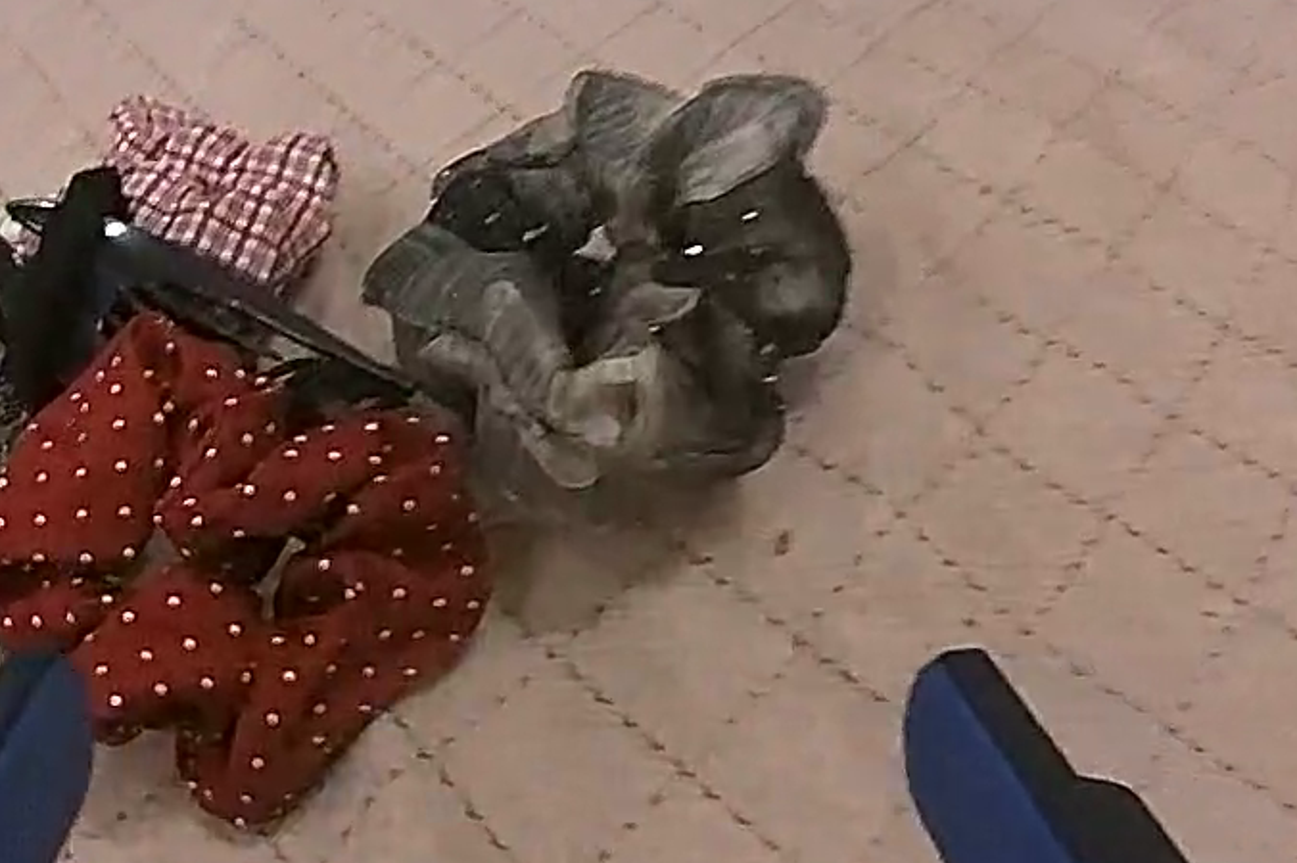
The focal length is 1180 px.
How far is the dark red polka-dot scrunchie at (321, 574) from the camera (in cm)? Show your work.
Real size ~ 8.3 cm
Edge pixels: (67, 392), (398, 698)
Size in the image = sqrt((398 - 67)**2 + (698 - 392)**2) = 451 px
Distance = focal length * real size / size in the image = 1180 * 8.3 / 451 = 21.7 cm
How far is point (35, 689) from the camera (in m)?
0.10
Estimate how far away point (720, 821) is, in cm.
18.5
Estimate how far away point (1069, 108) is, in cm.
30.6
